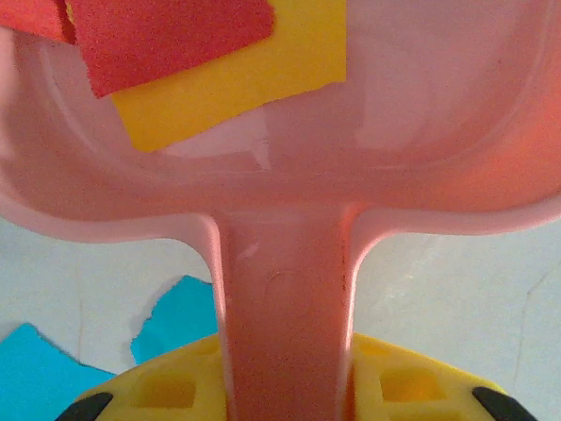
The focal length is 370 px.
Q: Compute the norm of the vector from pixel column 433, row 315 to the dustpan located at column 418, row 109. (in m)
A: approx. 0.064 meters
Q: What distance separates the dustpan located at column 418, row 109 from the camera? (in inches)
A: approx. 3.8 inches
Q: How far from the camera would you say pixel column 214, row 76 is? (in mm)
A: approx. 95 millimeters
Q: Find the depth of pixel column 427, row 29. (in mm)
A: approx. 92 millimeters
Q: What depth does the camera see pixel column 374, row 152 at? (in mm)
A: approx. 98 millimeters
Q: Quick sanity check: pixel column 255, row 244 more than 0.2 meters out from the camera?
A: no
